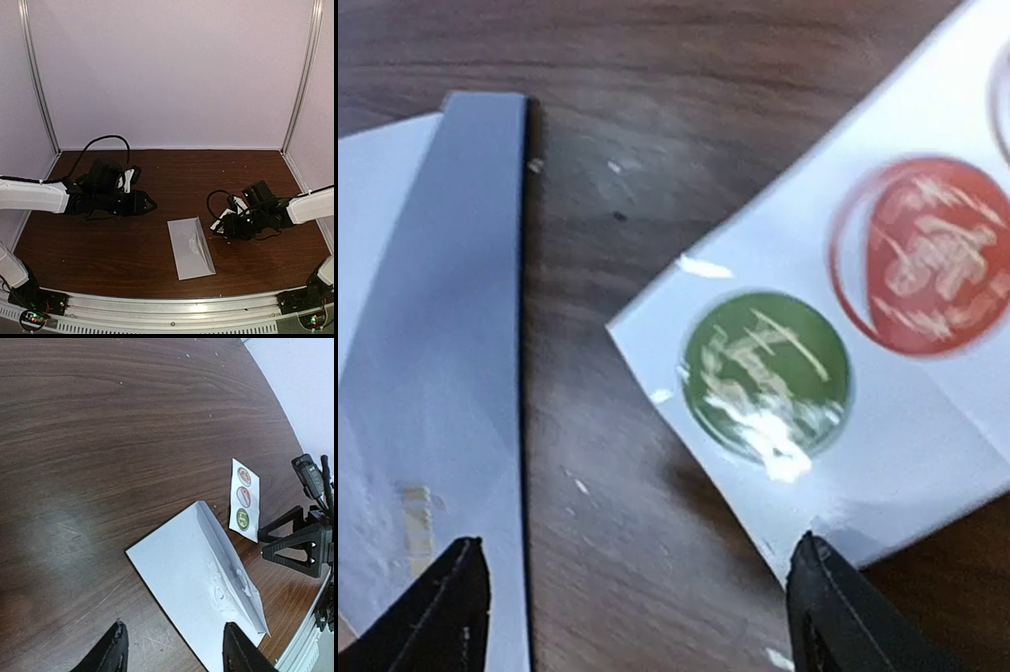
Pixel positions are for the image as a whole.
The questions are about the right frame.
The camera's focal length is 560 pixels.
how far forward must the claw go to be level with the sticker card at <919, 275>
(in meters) 0.013 m from the fingertips.
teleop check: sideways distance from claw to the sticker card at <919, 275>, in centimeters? Estimate: 4.5 cm to the right.
